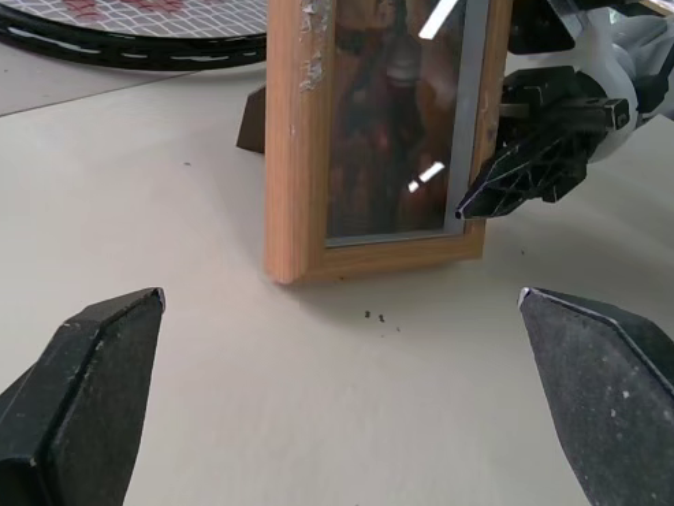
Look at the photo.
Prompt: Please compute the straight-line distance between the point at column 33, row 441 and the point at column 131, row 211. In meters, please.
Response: Around 0.193 m.

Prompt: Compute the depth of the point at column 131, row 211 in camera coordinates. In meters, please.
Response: Around 0.238 m.

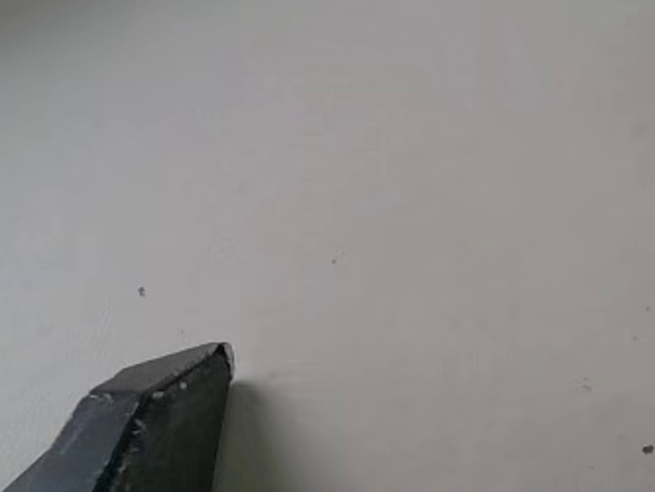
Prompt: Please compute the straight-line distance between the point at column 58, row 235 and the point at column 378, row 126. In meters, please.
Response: Around 0.055 m.

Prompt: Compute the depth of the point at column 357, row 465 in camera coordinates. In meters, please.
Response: Around 0.098 m.

